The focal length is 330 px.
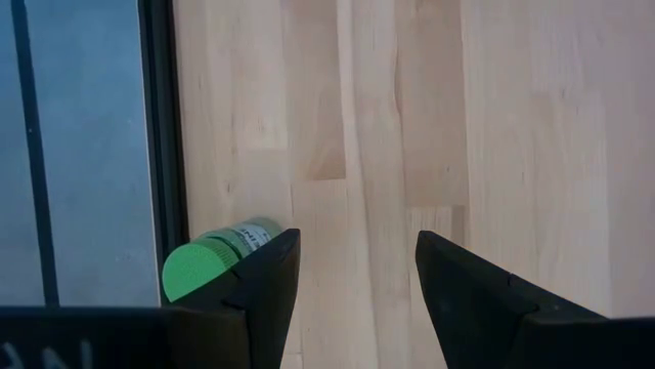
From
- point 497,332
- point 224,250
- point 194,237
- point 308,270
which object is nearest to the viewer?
point 497,332

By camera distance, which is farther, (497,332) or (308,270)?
(308,270)

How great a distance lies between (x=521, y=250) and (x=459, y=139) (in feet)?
0.292

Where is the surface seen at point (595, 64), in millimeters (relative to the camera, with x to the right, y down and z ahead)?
(175, -81, 217)

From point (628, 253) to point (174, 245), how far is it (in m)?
0.343

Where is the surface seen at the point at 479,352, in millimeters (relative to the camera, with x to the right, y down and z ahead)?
(31, 34, 69)

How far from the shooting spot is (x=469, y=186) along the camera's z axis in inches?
9.44

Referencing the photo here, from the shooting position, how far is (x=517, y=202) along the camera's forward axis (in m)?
0.231

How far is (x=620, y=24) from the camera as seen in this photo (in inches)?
8.37

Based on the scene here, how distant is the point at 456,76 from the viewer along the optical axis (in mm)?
241

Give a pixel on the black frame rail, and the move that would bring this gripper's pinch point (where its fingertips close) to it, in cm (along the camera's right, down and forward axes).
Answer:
(164,122), offset (-16.0, -7.7, 18.7)

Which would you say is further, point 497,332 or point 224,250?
point 224,250

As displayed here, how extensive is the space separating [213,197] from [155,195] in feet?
0.173

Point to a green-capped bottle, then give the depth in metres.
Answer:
(210,260), 0.195 metres

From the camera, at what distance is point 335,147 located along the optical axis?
0.878 ft

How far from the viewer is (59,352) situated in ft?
0.116

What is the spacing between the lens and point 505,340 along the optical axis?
0.197 feet

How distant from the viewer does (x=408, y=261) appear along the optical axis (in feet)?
0.829

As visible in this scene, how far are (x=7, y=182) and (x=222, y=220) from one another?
29.7 cm
